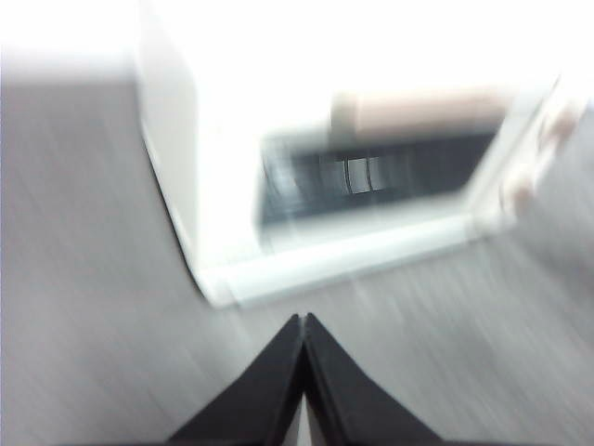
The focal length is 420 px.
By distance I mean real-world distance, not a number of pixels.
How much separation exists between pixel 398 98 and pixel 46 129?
18.62 inches

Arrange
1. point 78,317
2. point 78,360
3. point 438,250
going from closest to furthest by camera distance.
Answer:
point 78,360
point 78,317
point 438,250

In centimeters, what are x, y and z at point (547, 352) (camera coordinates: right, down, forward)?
(22.8, 12.1, 39.7)

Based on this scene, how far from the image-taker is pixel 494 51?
1.011 ft

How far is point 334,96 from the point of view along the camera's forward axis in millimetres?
261

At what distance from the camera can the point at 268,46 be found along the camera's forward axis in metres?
0.27

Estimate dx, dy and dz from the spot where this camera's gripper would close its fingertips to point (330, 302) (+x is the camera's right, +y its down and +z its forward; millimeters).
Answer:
(25, 45, 278)

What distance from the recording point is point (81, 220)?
0.43 meters

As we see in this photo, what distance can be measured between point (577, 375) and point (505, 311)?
0.263ft

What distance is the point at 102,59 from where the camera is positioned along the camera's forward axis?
62.3 cm

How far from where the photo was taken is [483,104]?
1.050 ft

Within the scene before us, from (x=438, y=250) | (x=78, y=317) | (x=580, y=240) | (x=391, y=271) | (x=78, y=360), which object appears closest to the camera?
(x=78, y=360)

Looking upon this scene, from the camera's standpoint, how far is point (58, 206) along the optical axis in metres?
0.44

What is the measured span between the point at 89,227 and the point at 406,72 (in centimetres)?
33.5

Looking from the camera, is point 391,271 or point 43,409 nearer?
point 43,409

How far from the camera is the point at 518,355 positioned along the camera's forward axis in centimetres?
38.9

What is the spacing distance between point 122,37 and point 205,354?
0.50 metres

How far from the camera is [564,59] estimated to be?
339mm

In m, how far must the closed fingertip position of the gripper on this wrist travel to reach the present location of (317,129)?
0.18

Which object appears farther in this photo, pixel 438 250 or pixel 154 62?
pixel 438 250

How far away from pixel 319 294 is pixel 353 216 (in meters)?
0.09

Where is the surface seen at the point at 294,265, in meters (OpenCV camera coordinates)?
(-0.008, 0.036, 0.363)

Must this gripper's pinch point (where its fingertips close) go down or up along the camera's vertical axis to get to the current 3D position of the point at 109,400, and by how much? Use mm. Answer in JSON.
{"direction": "down", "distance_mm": 95}

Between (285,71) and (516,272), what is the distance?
0.37 metres

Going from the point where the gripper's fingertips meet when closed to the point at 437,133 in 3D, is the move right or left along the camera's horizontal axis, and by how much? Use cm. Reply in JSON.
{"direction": "right", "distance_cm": 10.1}

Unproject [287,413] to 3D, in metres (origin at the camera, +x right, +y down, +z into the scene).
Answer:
(-0.004, 0.041, 0.091)

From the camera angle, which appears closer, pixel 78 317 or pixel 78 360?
pixel 78 360
